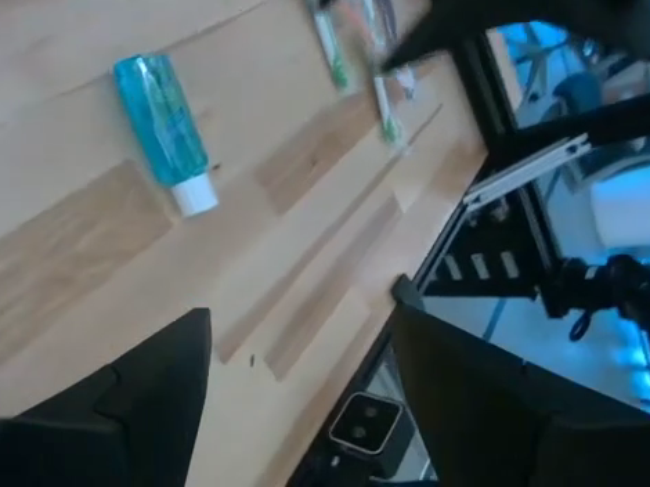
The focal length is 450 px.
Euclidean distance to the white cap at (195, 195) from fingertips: 0.16 m
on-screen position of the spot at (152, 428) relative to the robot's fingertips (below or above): below
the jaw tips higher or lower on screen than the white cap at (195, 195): lower
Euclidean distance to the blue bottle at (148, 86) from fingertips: 0.18 m
